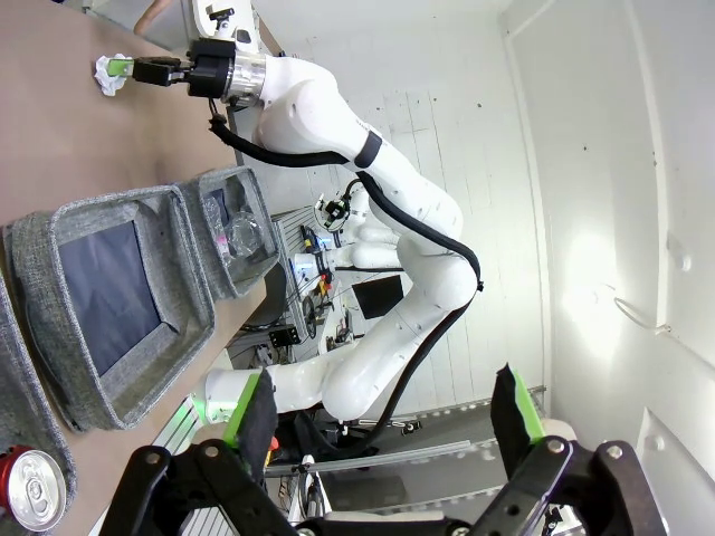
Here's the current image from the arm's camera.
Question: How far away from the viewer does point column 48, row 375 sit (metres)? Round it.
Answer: 0.30 m.

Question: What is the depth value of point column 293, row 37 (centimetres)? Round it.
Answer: 301 cm.

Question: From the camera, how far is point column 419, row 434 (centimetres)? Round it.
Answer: 374 cm.

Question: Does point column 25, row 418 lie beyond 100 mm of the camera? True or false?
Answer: True.

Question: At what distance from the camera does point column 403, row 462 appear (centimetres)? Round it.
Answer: 341 cm.

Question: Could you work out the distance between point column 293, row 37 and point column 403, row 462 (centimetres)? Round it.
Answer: 386 cm.

